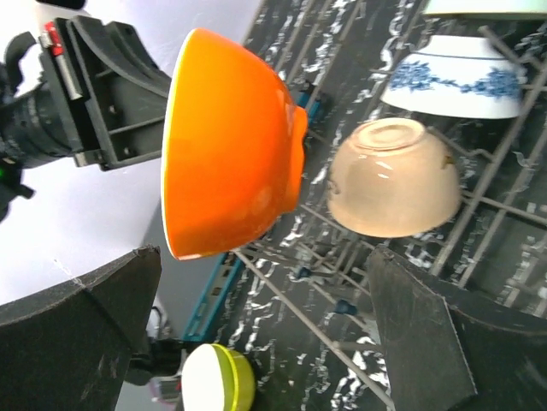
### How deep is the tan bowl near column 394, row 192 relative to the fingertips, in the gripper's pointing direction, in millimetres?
108

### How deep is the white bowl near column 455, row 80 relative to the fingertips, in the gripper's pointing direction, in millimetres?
174

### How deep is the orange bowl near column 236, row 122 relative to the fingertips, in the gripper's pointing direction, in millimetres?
42

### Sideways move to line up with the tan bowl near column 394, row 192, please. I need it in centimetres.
9.6 right

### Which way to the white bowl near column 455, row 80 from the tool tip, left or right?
right

